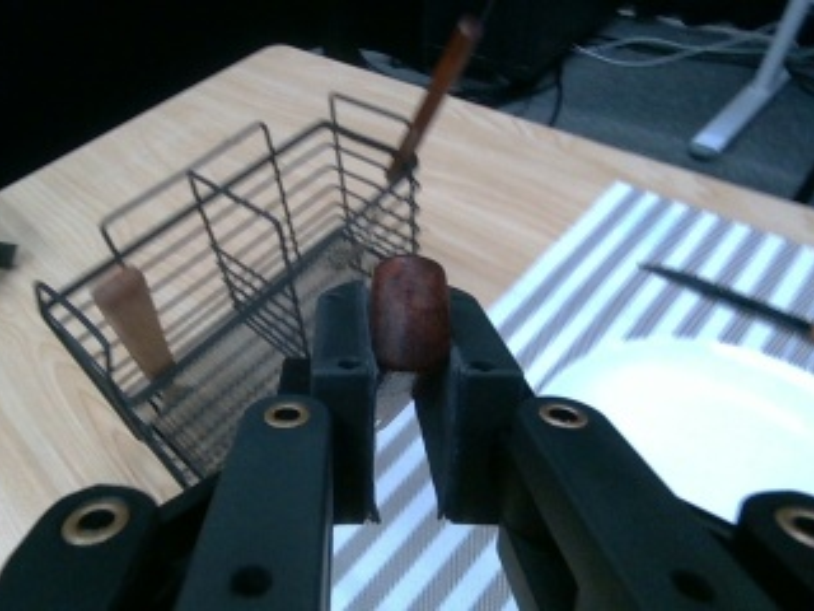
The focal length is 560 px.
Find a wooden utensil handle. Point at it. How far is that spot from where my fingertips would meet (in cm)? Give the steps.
Where the fingertips would meet: pixel (381, 337), depth ≈ 11.2 cm
Wooden utensil handle: pixel (123, 294), depth ≈ 17.1 cm
Forward = object depth - fingertip depth = 17.1 - 11.2 = 5.9 cm
Right of the fingertips ≈ -7.5 cm
Down from the fingertips ≈ -1.0 cm
Distance = √(forward² + right² + down²) = √(5.9² + (-7.5)² + (-1.0)²) = 9.6 cm
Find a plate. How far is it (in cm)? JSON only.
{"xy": [741, 426], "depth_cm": 31.3}
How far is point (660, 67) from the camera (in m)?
1.769
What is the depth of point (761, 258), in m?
0.398
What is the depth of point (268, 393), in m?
0.370
